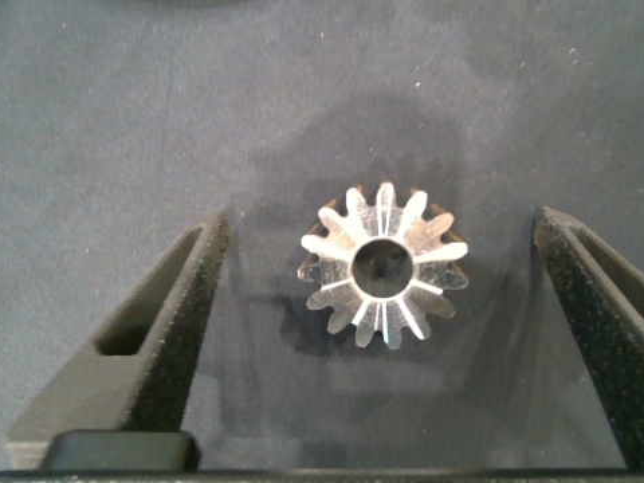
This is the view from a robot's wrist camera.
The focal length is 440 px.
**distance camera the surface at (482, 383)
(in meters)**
Its depth is about 0.132 meters.

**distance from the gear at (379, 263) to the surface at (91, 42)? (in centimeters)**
It comes to 10.6 centimeters.

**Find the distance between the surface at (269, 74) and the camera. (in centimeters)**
Depth: 12.5 centimeters.

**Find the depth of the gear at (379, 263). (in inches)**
That's 4.9 inches.

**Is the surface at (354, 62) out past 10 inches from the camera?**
no

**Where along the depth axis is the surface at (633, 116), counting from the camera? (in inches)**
Estimated at 4.5 inches.

